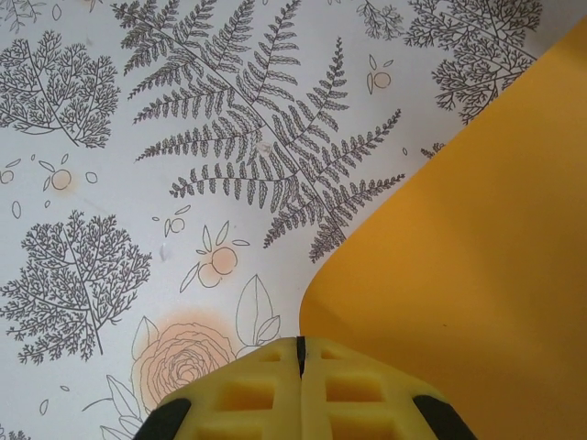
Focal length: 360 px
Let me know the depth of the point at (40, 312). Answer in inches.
approximately 6 inches
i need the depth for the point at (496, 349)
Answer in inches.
approximately 5 inches
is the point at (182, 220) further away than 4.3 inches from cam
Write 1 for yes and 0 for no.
1
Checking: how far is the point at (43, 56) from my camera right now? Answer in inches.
approximately 7 inches
